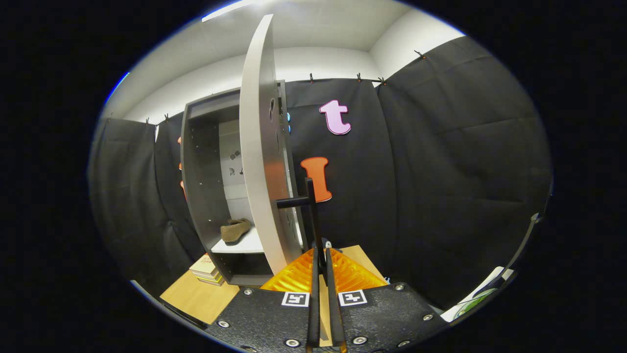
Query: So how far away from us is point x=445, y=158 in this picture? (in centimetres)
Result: 61.1 cm or so.
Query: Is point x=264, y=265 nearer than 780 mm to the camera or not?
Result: yes
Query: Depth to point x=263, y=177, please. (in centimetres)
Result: 10.6 cm or so.
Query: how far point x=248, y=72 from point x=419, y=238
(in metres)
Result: ~1.060 m
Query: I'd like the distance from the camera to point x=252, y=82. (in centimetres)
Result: 9.6 cm from the camera.
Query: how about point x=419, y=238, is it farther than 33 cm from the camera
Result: yes
